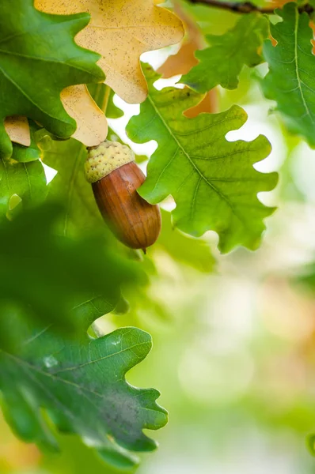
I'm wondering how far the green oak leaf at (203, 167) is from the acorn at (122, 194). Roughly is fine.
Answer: 1 inch.
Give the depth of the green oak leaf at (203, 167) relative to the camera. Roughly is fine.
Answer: 11 inches.
